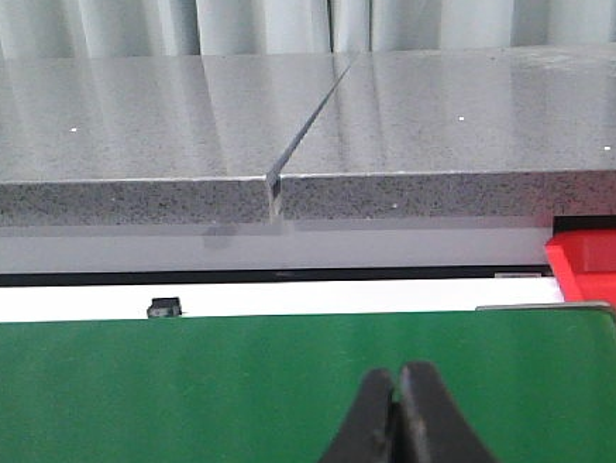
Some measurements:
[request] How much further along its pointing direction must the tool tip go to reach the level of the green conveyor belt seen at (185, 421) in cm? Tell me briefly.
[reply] Roughly 16.4 cm.
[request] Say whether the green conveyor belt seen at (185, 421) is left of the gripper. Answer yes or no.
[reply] Yes
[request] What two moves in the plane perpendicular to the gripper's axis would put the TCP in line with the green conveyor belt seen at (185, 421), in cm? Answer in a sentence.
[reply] It's 9.7 cm to the left and 11.8 cm down in the gripper's frame.
